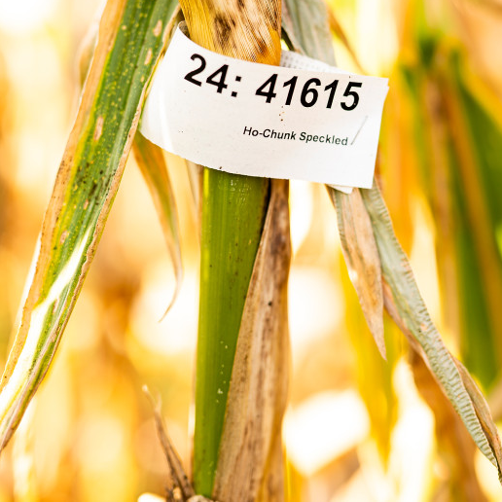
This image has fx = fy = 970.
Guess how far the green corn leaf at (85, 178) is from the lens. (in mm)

439 mm

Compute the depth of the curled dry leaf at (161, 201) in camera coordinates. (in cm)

48.6 cm

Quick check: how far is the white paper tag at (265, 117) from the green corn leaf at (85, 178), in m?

0.086 m

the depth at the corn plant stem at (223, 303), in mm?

464 mm

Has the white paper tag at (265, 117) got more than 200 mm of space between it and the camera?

yes

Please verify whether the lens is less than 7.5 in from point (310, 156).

no

